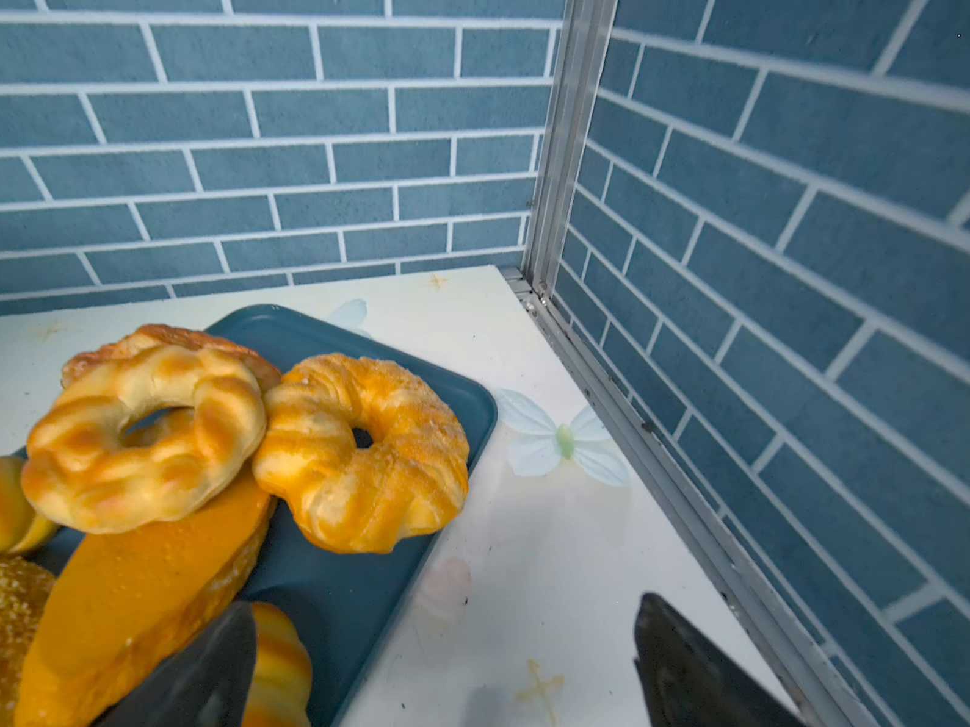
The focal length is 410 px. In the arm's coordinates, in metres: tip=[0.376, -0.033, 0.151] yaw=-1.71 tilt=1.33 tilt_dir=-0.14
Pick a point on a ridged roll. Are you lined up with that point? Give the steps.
Ridged roll: at (279, 665)
Spot straight below the gripper: below the image
Offset right in the image: about -0.064 m
Offset up in the image: about 0.021 m
Image right, in the arm's axes = (cos(yaw), sin(yaw)) = (cos(-1.71), sin(-1.71)) = (-0.139, -0.990)
Image up, in the arm's axes = (-sin(yaw), cos(yaw)) = (0.990, -0.139)
Move = offset right * image right + offset up * image up = -0.064 * (-0.139, -0.990) + 0.021 * (0.990, -0.139) = (0.030, 0.060) m
Goal = tip + move = (0.376, -0.033) + (0.030, 0.060) = (0.406, 0.027) m
Length of the move = sqrt(0.030^2 + 0.060^2) = 0.067 m
Lined up (within 0.02 m)? 0.067 >= 0.02, so no
